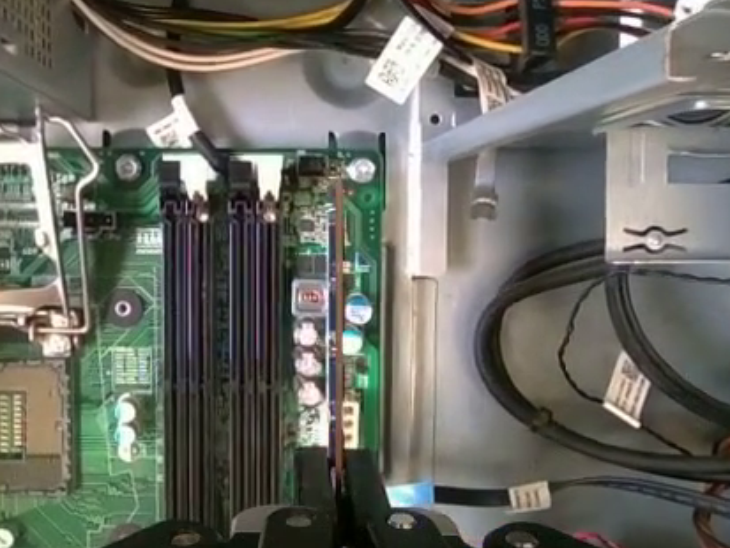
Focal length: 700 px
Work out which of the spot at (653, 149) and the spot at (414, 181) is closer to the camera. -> the spot at (653, 149)
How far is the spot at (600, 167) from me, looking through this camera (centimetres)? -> About 24.2 centimetres.
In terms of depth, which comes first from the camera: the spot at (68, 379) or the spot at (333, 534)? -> The spot at (333, 534) is nearer.
